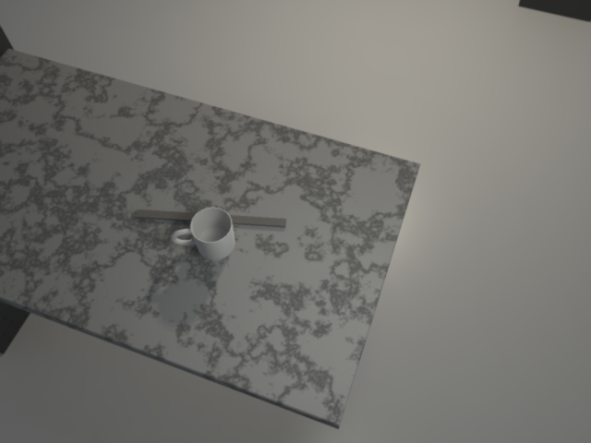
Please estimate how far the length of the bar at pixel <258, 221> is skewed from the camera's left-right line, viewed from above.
4°
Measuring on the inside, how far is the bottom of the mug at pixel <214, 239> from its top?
65 millimeters
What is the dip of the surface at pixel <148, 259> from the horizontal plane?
0°
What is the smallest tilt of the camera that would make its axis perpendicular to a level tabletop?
31°
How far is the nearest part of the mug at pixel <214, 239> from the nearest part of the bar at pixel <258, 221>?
8 millimeters
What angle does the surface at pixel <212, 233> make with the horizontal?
1°
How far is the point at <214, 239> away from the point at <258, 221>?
88 millimeters
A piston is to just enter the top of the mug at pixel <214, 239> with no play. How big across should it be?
71 millimeters
